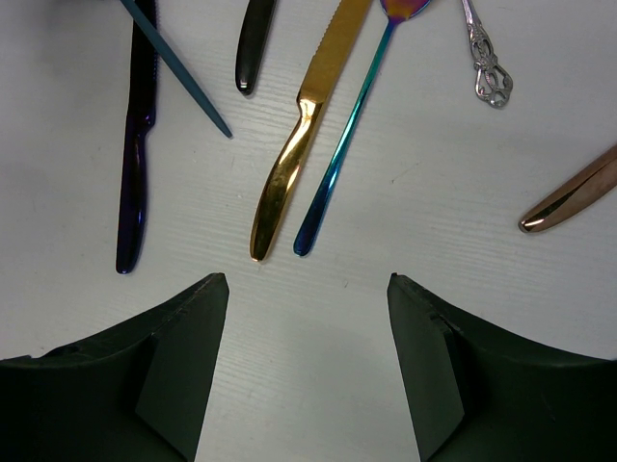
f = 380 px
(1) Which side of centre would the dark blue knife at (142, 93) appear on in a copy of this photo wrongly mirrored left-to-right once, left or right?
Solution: Right
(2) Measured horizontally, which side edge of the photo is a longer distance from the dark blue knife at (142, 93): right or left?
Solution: Right
